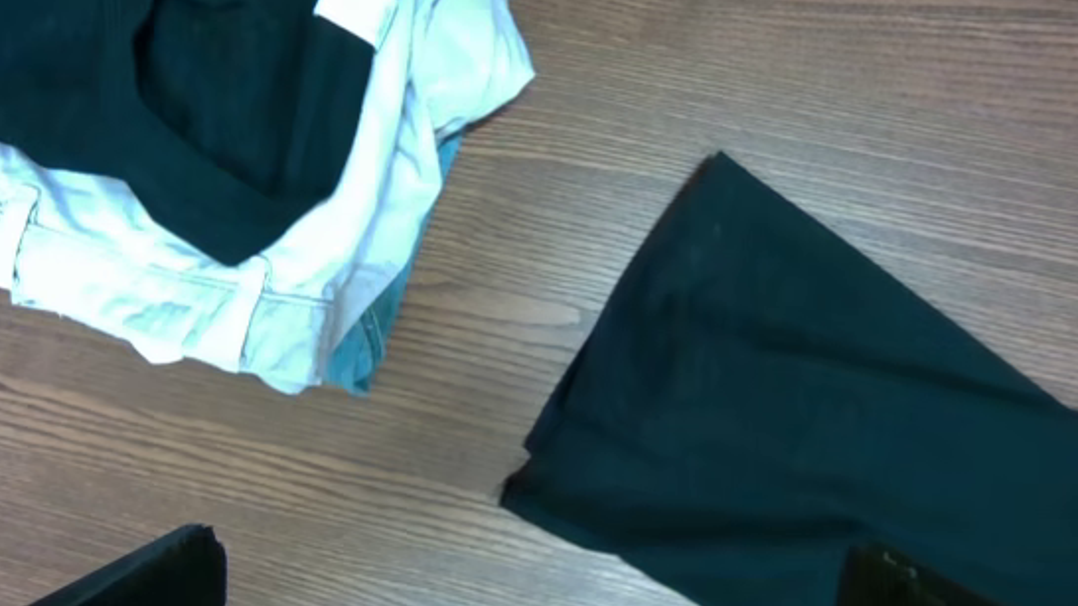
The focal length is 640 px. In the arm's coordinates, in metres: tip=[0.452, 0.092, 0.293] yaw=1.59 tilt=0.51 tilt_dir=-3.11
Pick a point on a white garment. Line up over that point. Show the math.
White garment: at (66, 243)
Spot straight below the gripper: (535, 416)
Offset right in the image ~ -0.239 m
Offset up in the image ~ 0.090 m
Image right, in the arm's axes = (cos(yaw), sin(yaw)) = (cos(1.59), sin(1.59)) = (-0.019, 1.000)
Image up, in the arm's axes = (-sin(yaw), cos(yaw)) = (-1.000, -0.019)
Move = offset right * image right + offset up * image up = -0.239 * (-0.019, 1.000) + 0.090 * (-1.000, -0.019) = (-0.085, -0.241) m
New position = tip + move = (0.452, 0.092) + (-0.085, -0.241) = (0.367, -0.149) m
Distance to move = sqrt((-0.085)**2 + (-0.241)**2) = 0.256 m
Lined up to begin with (within 0.02 m)? 0.256 >= 0.02, so no
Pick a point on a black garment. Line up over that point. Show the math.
Black garment: at (784, 423)
Spot straight below the gripper: (535, 416)
Offset right in the image ~ 0.150 m
Offset up in the image ~ -0.003 m
Image right, in the arm's axes = (cos(yaw), sin(yaw)) = (cos(1.59), sin(1.59)) = (-0.019, 1.000)
Image up, in the arm's axes = (-sin(yaw), cos(yaw)) = (-1.000, -0.019)
Move = offset right * image right + offset up * image up = 0.150 * (-0.019, 1.000) + (-0.003) * (-1.000, -0.019) = (0.000, 0.150) m
New position = tip + move = (0.452, 0.092) + (0.000, 0.150) = (0.452, 0.242) m
Distance to move = sqrt(0.000**2 + 0.150**2) = 0.150 m
Lined up to begin with (within 0.02 m)? 0.150 >= 0.02, so no
